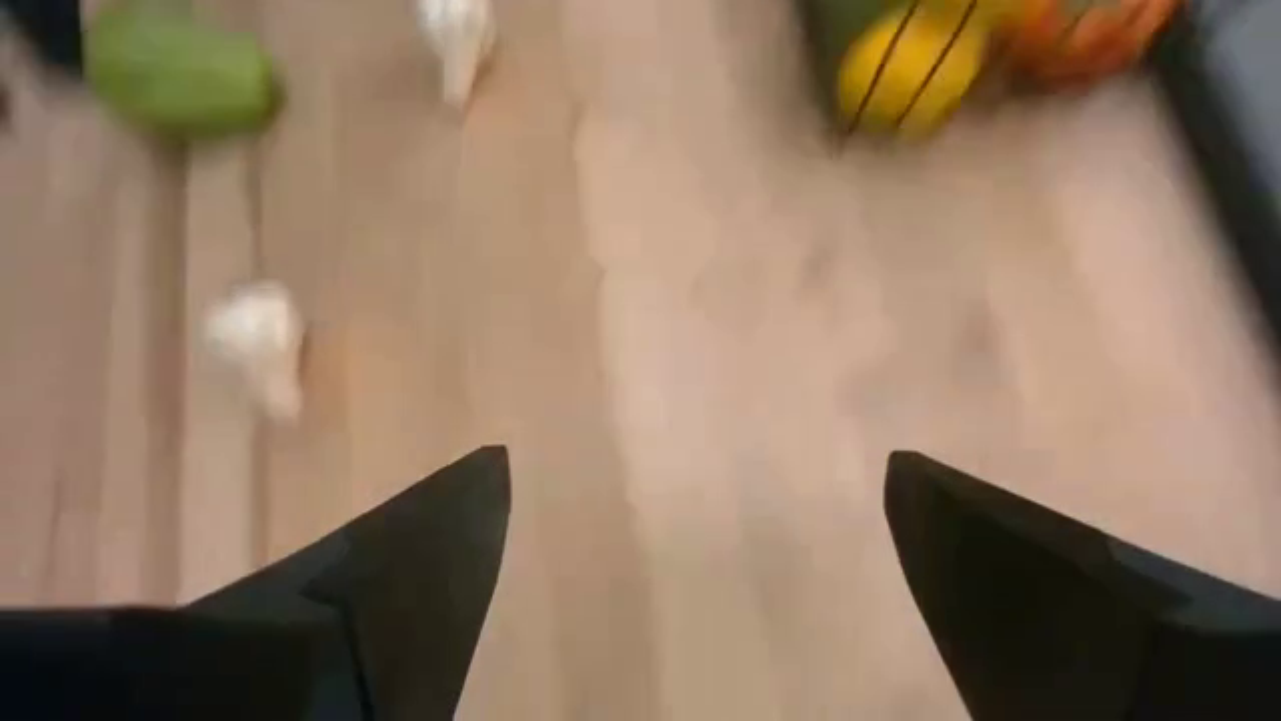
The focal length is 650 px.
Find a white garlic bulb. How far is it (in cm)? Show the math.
Location: (251, 321)
Opposite edges: (242, 373), (301, 322)
Apparent span = sqrt((301 - 242)**2 + (373 - 322)**2) = 78 px
True span ~ 3.8 cm
Depth = focal length * true span / apparent span = 650 * 3.8 / 78 = 31.7 cm
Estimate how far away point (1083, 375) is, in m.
0.299
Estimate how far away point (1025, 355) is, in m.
0.304
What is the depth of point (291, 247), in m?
0.365
